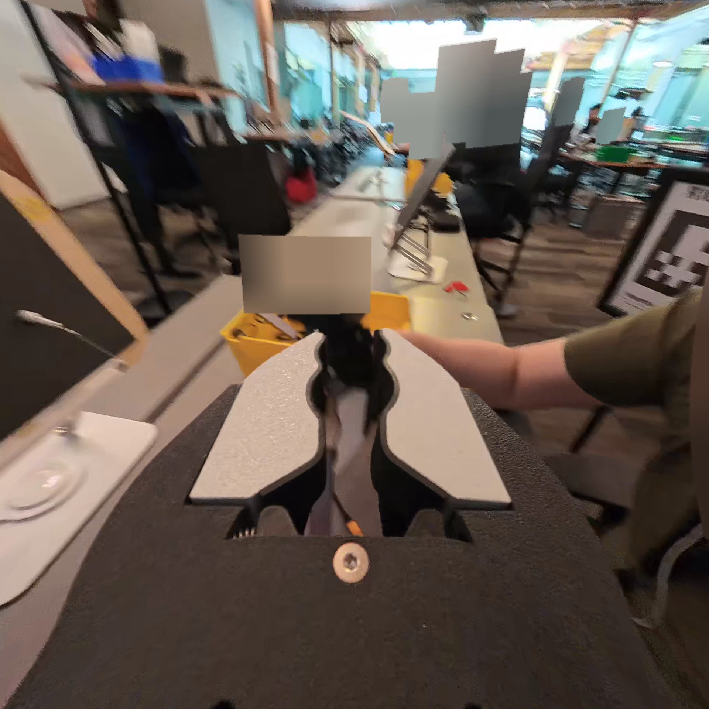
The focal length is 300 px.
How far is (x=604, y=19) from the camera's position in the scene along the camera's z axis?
4487 mm

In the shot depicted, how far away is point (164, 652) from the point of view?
40 mm

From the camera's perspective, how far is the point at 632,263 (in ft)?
2.17

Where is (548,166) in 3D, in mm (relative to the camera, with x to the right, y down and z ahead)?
(1056, -1023, 1621)

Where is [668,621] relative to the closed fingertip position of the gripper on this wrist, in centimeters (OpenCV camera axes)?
(31.3, 27.4, 15.1)

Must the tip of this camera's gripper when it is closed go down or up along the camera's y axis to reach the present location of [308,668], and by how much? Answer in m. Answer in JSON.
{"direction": "down", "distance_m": 0.050}

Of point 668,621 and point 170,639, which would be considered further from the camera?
point 668,621

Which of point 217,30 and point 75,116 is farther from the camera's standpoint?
point 217,30

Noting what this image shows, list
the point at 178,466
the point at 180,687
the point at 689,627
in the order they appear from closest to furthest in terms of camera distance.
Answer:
1. the point at 180,687
2. the point at 178,466
3. the point at 689,627

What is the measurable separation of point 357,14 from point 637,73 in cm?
451.7

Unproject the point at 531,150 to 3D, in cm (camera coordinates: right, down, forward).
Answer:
(231.5, -267.3, 389.7)

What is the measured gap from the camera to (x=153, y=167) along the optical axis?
242.3cm

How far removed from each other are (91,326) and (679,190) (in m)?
0.98

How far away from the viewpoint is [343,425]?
0.891 ft

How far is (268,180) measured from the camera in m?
1.51

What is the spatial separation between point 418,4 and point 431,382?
684.6 cm

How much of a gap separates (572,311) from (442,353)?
90.51 inches

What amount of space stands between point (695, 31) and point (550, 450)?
6.99 metres

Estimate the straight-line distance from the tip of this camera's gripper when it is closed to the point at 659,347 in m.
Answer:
0.39

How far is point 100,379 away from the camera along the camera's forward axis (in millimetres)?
333

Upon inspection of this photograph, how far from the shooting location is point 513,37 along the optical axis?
4898 mm

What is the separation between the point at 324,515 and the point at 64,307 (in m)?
0.38

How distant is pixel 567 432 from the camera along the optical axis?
1.35m

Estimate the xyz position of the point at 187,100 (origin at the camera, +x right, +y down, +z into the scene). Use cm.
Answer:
(-117.7, -178.7, 209.1)

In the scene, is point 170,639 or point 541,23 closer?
point 170,639

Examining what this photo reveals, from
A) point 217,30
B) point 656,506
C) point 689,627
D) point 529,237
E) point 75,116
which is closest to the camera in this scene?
point 689,627

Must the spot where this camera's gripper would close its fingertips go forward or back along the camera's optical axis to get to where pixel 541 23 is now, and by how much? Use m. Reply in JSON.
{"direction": "forward", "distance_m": 4.579}
